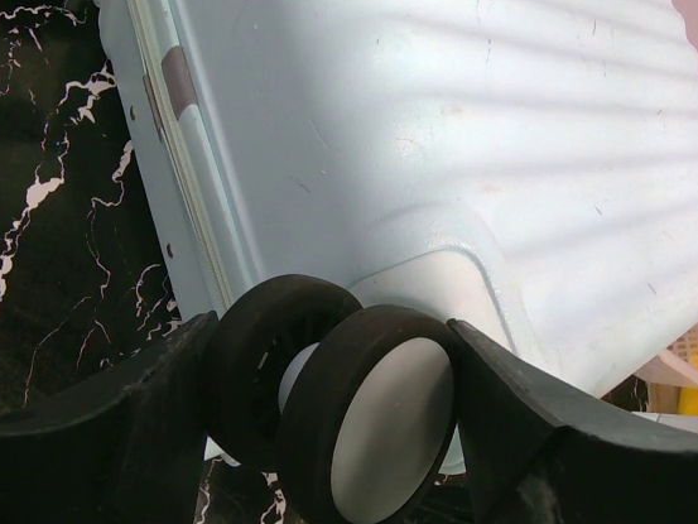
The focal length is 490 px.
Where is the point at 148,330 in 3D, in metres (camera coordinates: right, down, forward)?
(-0.133, 0.045, 0.325)

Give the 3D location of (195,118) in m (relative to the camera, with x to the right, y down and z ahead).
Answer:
(-0.073, -0.069, 0.234)

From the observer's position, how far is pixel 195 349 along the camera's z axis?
11.5 centimetres

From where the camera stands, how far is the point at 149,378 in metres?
0.091

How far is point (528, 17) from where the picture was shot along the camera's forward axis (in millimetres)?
232

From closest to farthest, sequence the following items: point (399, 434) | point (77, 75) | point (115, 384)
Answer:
point (115, 384), point (399, 434), point (77, 75)

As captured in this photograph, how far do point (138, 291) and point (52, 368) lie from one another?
6.9 centimetres

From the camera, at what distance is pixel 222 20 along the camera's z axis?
208mm

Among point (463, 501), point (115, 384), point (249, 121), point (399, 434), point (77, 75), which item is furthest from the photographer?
point (77, 75)

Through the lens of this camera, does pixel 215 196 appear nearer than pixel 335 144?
No

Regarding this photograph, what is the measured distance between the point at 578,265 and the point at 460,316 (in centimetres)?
6.9

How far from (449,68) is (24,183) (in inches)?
10.87

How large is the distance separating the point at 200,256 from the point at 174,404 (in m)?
0.169

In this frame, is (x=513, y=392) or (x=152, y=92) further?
(x=152, y=92)

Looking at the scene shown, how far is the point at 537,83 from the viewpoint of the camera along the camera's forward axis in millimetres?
217

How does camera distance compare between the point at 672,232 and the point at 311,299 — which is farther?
the point at 672,232

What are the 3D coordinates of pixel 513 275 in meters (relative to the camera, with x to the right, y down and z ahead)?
(0.055, 0.005, 0.165)

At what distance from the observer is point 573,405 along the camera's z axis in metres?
0.081

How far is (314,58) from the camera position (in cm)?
17.2

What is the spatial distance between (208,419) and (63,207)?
26.5cm

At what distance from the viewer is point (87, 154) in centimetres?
33.8

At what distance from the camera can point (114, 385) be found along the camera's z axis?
87 millimetres

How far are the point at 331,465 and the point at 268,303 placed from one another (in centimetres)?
4.1
